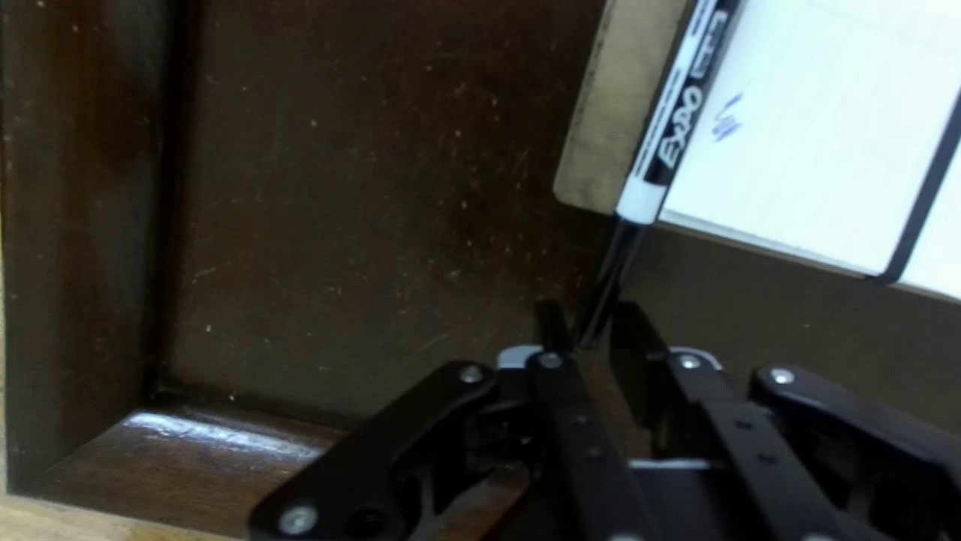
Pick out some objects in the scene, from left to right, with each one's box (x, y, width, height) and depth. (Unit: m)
1. dark wooden tray: [2, 0, 602, 535], 0.181 m
2. white notebook: [660, 0, 301, 298], 0.149 m

